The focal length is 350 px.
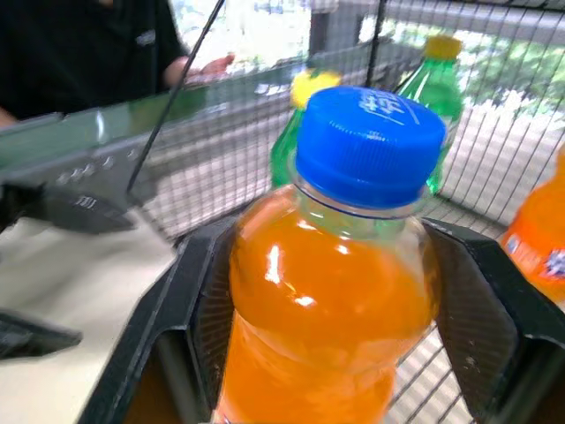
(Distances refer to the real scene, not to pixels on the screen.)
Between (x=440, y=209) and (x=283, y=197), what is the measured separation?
0.304 meters

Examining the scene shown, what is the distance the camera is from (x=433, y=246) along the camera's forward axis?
0.087m

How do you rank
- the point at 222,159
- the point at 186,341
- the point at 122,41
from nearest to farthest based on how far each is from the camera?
the point at 186,341 < the point at 222,159 < the point at 122,41

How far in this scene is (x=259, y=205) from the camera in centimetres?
9.3

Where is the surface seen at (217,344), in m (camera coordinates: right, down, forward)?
(-0.013, 0.029, 0.075)

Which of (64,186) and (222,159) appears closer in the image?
(64,186)

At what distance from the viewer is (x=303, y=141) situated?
6.8 centimetres

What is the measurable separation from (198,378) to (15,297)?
0.889ft

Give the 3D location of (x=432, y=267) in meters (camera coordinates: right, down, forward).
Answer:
(0.037, 0.014, 0.084)

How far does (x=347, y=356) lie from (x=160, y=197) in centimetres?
33.6

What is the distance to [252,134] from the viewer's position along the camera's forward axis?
470 mm

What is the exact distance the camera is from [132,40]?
2.703ft

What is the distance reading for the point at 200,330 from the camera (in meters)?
0.065

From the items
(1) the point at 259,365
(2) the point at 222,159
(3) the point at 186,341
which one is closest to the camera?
(3) the point at 186,341

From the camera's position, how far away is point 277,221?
0.269ft

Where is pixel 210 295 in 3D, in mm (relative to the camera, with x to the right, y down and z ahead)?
(-14, 17, 70)

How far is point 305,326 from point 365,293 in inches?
0.58

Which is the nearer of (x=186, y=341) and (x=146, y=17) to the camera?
(x=186, y=341)

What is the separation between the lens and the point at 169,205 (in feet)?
1.204

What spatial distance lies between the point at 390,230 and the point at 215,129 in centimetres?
37.6

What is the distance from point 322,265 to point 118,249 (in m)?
0.280

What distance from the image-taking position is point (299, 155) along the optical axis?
0.232ft

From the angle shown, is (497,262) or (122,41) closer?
(497,262)
